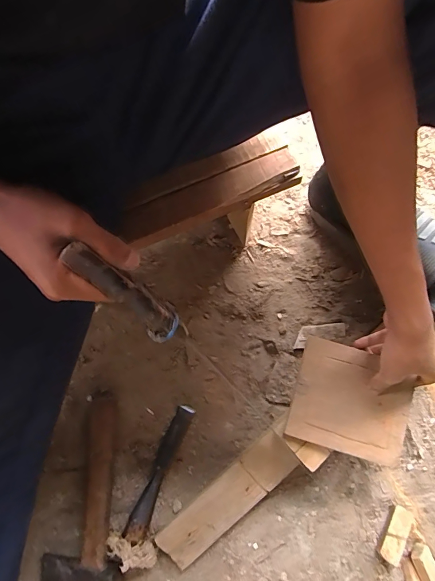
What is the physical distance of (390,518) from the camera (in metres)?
0.49

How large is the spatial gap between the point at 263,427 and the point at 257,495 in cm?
8.7

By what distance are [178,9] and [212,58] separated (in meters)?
0.04

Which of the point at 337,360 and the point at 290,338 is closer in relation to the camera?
the point at 337,360

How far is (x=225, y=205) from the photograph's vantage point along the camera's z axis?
0.44m

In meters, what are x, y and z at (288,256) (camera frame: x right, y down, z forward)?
(0.109, -0.051, 0.568)

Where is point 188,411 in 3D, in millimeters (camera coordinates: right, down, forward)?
(-42, 176, 534)

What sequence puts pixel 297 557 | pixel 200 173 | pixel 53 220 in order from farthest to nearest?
pixel 297 557
pixel 200 173
pixel 53 220

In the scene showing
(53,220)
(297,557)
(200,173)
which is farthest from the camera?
(297,557)

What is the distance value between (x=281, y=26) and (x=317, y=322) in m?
0.39

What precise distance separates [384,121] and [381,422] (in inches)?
13.50

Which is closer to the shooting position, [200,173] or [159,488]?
[200,173]

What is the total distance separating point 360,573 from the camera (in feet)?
1.62

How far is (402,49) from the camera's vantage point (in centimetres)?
24.0

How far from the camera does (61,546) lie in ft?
1.67

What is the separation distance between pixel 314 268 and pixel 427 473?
329 millimetres

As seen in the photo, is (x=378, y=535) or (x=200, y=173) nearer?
(x=200, y=173)

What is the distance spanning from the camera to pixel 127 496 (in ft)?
1.69

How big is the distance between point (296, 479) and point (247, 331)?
8.63 inches

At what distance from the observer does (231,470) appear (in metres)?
0.49

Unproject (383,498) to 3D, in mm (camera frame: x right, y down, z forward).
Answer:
(229, 286, 506)

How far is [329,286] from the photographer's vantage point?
56.4 centimetres

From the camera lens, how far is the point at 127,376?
21.16 inches
